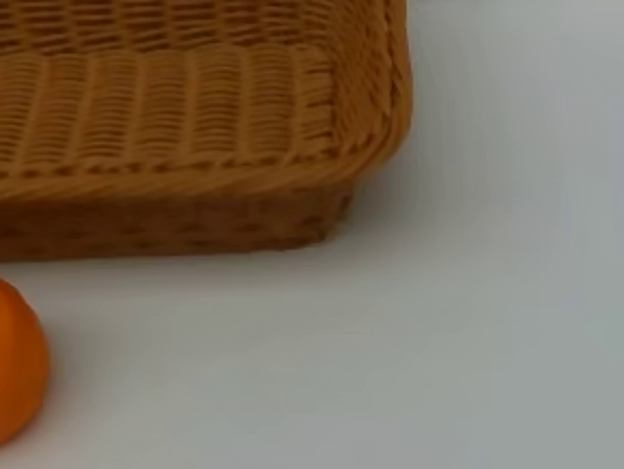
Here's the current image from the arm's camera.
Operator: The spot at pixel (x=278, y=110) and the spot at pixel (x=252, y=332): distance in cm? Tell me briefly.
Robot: Best guess: 13.5 centimetres.
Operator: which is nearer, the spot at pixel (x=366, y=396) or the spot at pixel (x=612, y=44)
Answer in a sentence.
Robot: That would be the spot at pixel (x=366, y=396).
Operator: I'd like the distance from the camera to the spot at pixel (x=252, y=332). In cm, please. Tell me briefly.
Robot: 52.0 centimetres, roughly.
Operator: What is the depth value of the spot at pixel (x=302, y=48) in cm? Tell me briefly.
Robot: Approximately 64.8 centimetres.
